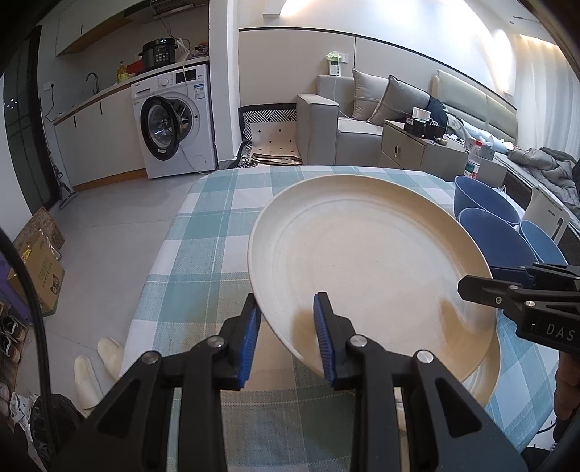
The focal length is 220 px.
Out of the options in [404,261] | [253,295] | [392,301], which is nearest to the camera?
[253,295]

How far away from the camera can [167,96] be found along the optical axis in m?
1.126

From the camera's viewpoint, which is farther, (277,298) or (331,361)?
(277,298)

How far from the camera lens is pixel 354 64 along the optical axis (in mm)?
1495

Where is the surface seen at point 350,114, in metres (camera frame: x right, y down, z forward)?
(0.547, -1.109, 1.669)

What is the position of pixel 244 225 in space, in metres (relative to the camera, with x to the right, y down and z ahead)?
(-0.070, -0.024, 0.349)

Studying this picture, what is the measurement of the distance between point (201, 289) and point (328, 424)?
20.4 centimetres

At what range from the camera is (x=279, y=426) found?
14.0cm

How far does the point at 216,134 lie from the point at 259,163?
0.414 m

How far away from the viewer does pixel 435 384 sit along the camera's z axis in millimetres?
51

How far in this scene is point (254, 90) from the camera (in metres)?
1.652

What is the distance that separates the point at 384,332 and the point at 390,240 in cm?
8.7

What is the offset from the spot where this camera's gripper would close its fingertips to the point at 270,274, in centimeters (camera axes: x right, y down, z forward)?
(-1.1, -1.4, 1.1)

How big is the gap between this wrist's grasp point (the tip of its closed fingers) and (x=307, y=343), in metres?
0.030

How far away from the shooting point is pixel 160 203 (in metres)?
1.280

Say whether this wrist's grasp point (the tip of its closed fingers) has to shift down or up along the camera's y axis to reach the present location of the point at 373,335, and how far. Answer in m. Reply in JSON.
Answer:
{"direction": "down", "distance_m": 0.024}

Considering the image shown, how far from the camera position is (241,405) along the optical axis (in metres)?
0.154

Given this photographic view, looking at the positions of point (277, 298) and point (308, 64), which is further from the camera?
point (308, 64)

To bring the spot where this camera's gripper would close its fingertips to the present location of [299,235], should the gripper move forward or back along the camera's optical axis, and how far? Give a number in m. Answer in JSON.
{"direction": "forward", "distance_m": 0.041}

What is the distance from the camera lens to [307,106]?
122.4cm

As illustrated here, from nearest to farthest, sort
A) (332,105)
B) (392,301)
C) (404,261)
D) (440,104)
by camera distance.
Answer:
(392,301), (404,261), (332,105), (440,104)

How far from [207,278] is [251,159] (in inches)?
64.33

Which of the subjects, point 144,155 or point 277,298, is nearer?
point 277,298

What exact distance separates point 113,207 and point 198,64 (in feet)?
3.916

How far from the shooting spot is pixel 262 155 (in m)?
1.773

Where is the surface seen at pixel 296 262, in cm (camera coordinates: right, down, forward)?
(0.6, 1.5, 15.6)

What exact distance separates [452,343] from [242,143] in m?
2.025
